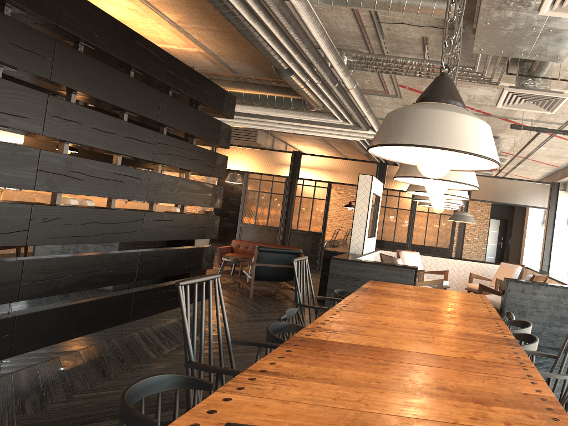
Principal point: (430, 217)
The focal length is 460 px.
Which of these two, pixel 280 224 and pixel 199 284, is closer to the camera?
pixel 199 284

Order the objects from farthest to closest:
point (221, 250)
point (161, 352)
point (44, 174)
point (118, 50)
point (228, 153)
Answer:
point (228, 153) → point (221, 250) → point (161, 352) → point (118, 50) → point (44, 174)

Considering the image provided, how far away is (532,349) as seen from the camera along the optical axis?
2959 millimetres

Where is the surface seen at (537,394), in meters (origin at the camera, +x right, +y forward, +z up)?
(0.42, 1.78, -0.68)

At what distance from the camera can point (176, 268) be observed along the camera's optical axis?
16.6ft

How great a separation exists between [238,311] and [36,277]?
2822mm

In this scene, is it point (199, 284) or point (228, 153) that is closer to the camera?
point (199, 284)

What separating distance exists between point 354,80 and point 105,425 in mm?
3458

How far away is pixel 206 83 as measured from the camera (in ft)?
17.1

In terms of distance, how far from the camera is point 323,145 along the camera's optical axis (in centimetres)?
1152

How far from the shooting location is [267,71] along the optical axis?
19.2 ft

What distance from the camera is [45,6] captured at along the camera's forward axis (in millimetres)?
3099

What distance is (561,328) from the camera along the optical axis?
614 centimetres

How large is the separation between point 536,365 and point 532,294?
3.89 ft

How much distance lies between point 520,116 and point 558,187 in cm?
423

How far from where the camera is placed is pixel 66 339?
3.64m

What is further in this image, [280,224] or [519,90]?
[280,224]

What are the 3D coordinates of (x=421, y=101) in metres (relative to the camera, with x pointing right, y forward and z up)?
(-0.02, 1.20, 0.30)

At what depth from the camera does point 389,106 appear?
6850mm

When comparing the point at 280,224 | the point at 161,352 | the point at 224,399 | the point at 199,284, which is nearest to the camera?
the point at 224,399

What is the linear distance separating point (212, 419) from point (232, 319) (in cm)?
468

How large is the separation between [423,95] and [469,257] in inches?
555

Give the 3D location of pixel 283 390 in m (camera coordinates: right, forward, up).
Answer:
(-0.47, 1.50, -0.56)
